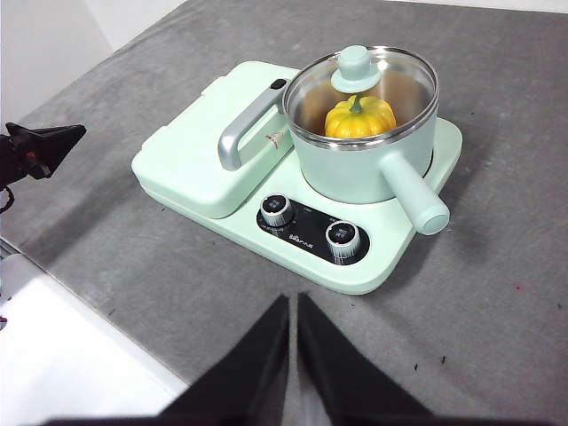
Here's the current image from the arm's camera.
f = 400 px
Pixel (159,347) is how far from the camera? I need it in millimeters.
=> Roughly 438 millimeters.
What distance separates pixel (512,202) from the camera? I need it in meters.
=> Roughly 0.464 meters.
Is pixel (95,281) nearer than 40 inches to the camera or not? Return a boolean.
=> True
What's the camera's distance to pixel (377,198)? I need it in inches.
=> Roughly 16.7 inches.
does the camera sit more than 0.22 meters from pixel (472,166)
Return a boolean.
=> True
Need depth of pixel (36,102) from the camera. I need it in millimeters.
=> Roughly 1433 millimeters.
